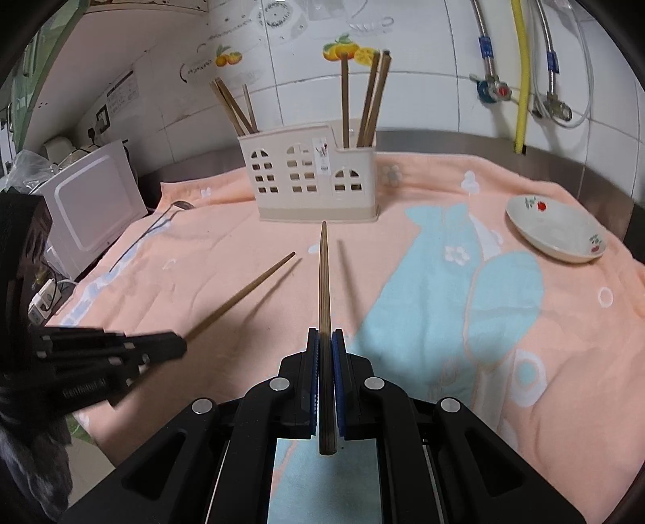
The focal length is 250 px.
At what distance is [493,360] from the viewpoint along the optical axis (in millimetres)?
151

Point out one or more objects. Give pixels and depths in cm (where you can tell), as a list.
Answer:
- white appliance (93, 202)
- metal spoon (182, 205): 46.0 cm
- small white dish (556, 234)
- holder (315, 177): 31.8 cm

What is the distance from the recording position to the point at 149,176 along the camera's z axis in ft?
1.768

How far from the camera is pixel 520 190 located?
1.029 ft

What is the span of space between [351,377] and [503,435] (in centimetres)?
13.0

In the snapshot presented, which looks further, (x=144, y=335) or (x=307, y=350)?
(x=144, y=335)

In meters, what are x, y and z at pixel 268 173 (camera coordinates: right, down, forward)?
(-0.077, -0.146, 0.334)

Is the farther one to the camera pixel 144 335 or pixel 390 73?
pixel 390 73

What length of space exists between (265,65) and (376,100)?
0.969ft

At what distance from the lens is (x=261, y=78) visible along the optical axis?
35.8 centimetres

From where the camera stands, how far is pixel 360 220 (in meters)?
0.345

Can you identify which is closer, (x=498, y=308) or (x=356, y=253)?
(x=498, y=308)

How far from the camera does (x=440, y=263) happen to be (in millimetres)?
255

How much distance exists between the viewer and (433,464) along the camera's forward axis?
54mm

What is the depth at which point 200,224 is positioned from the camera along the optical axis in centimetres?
41.9

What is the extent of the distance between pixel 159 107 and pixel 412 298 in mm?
693

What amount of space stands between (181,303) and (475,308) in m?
0.314

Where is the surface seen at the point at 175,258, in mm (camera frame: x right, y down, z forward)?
(-228, -24, 341)
